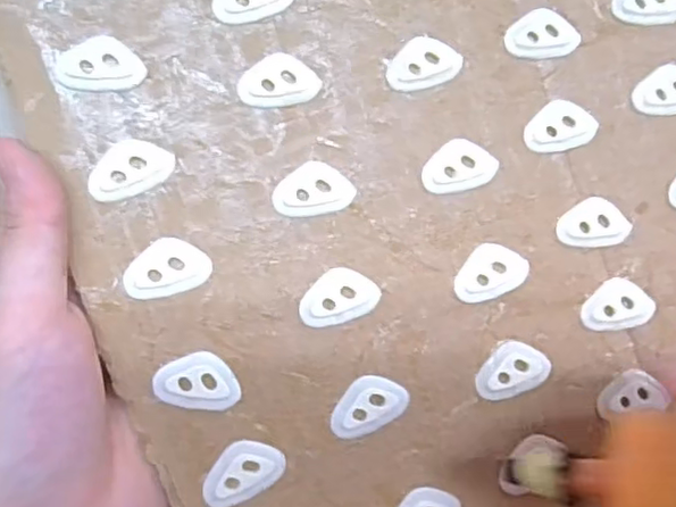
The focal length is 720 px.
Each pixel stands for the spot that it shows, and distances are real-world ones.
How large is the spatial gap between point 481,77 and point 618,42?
2.03 inches

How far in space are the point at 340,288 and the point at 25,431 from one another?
99 mm

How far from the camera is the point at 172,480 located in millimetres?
222

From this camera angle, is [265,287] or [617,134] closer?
[265,287]

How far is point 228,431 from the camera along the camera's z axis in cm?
22.4

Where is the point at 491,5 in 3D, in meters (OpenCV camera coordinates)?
(0.052, -0.085, 0.242)

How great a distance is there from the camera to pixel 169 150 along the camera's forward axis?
0.713 ft

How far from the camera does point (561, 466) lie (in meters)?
0.194

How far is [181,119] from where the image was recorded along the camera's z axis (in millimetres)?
218

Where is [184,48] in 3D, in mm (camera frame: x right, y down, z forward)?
(-48, -64, 218)

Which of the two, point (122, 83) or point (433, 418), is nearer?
point (122, 83)

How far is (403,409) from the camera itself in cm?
23.8

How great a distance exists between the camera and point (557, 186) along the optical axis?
0.819 ft

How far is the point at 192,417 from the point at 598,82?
176mm

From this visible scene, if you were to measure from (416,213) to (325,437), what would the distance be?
0.077m

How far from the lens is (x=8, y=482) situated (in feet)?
0.613

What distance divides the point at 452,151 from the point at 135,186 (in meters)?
0.103

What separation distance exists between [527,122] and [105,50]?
141 mm

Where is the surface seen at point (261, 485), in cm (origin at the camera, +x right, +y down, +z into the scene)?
(-2.4, 7.1, 22.7)

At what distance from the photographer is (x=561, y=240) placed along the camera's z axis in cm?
25.0

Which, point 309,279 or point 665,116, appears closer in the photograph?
point 309,279
